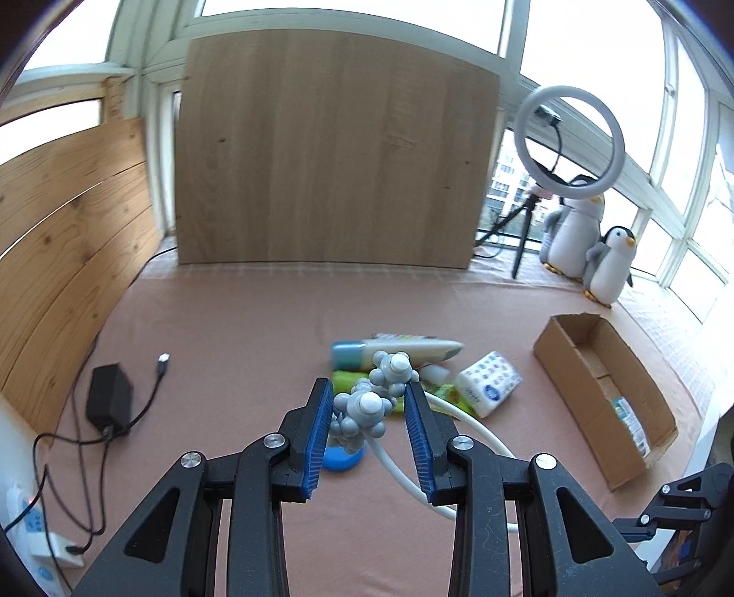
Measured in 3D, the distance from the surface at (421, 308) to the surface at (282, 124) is 35 centimetres.
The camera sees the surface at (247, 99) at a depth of 31 centimetres.
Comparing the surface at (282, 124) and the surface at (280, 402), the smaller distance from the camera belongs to the surface at (280, 402).
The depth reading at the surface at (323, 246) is 46 centimetres.
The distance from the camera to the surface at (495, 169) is 52 centimetres.
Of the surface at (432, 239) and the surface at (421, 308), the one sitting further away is the surface at (432, 239).
